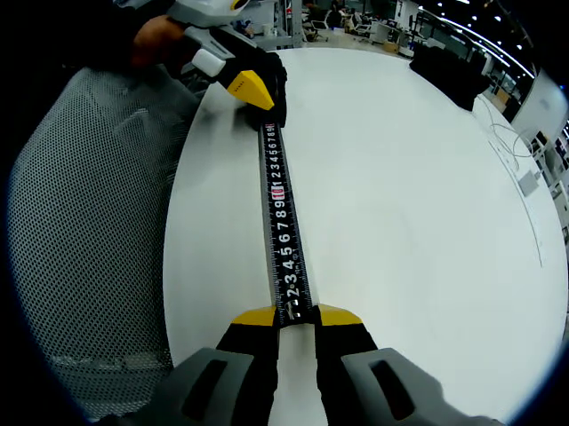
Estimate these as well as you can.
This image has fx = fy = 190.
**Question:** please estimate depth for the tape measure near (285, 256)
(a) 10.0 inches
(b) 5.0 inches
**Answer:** b

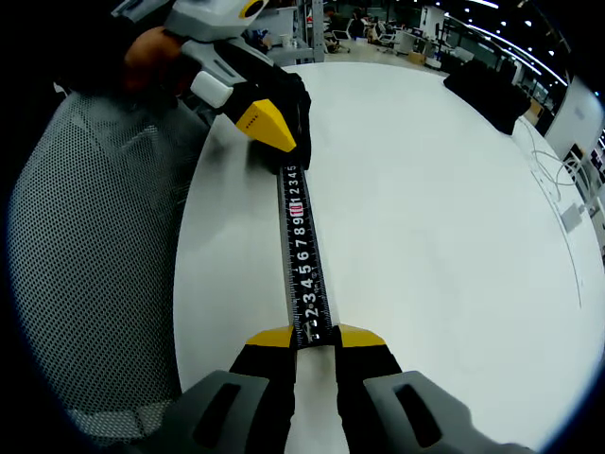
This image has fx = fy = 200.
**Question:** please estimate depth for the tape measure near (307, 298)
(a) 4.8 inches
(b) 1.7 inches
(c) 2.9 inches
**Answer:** a

